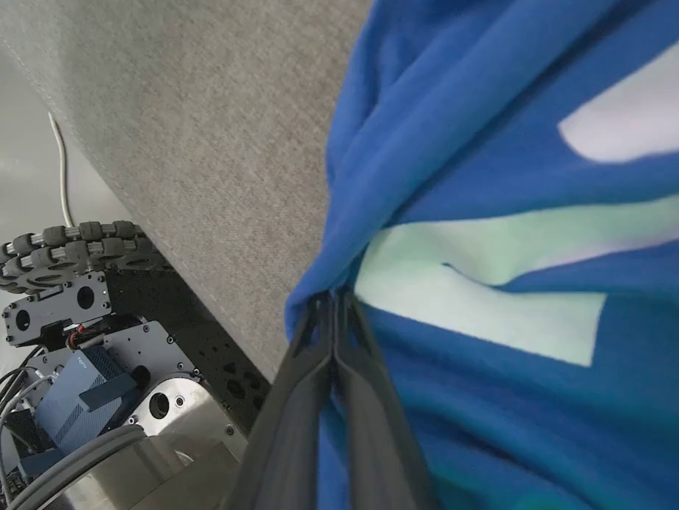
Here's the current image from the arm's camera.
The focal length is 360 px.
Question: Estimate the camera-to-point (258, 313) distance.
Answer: approximately 12.7 cm

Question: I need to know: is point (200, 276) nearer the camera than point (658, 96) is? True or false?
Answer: false

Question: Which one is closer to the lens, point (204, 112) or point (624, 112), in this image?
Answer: point (624, 112)

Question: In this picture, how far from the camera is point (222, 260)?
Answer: approximately 13.4 cm

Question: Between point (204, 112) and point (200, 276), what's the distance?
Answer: approximately 5.9 cm

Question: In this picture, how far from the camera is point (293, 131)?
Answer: approximately 11.5 cm

